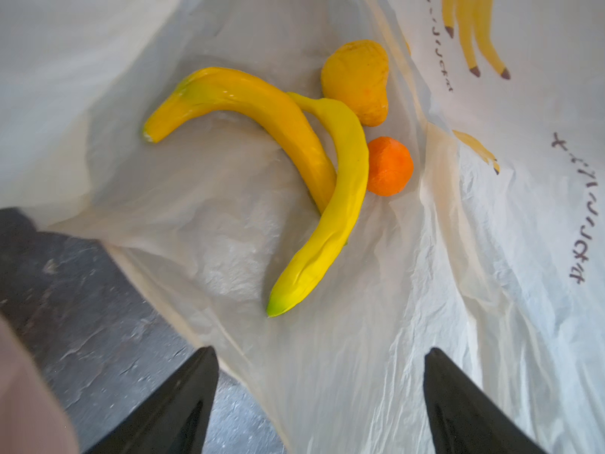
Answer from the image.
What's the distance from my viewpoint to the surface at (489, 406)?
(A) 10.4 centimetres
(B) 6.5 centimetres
(B) 6.5 centimetres
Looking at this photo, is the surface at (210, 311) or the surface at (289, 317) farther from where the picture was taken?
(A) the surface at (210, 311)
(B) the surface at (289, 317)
(B) the surface at (289, 317)
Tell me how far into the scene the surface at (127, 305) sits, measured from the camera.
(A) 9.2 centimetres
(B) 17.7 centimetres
(B) 17.7 centimetres
